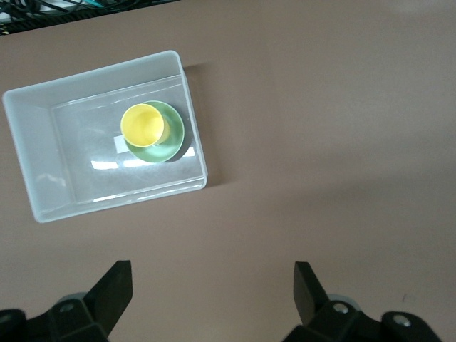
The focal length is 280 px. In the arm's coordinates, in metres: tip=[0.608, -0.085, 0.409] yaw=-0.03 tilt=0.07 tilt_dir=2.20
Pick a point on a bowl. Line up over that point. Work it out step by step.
Bowl: pixel (174, 135)
Going straight down, the gripper lands at: (234, 198)
Offset right in the picture ≈ -0.109 m
Offset up in the picture ≈ 0.128 m
Picture right, in the arm's axes = (cos(yaw), sin(yaw)) = (cos(-0.03), sin(-0.03)) = (1.000, -0.030)
Picture up, in the arm's axes = (-sin(yaw), cos(yaw)) = (0.030, 1.000)
Move = offset right × picture right + offset up × picture up = -0.109 × (1.000, -0.030) + 0.128 × (0.030, 1.000) = (-0.105, 0.131) m
Goal = tip + move = (0.608, -0.085) + (-0.105, 0.131) = (0.503, 0.046) m
Length of the move = √((-0.105)² + 0.131²) = 0.168 m
Lined up before the move (within 0.02 m)? 0.168 ≥ 0.02, so no
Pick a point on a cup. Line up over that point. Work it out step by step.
Cup: pixel (142, 125)
Going straight down, the gripper lands at: (234, 198)
Offset right in the picture ≈ -0.162 m
Offset up in the picture ≈ 0.145 m
Picture right, in the arm's axes = (cos(yaw), sin(yaw)) = (cos(-0.03), sin(-0.03)) = (1.000, -0.030)
Picture up, in the arm's axes = (-sin(yaw), cos(yaw)) = (0.030, 1.000)
Move = offset right × picture right + offset up × picture up = -0.162 × (1.000, -0.030) + 0.145 × (0.030, 1.000) = (-0.158, 0.150) m
Goal = tip + move = (0.608, -0.085) + (-0.158, 0.150) = (0.450, 0.065) m
Length of the move = √((-0.158)² + 0.150²) = 0.218 m
Lined up before the move (within 0.02 m)? 0.218 ≥ 0.02, so no
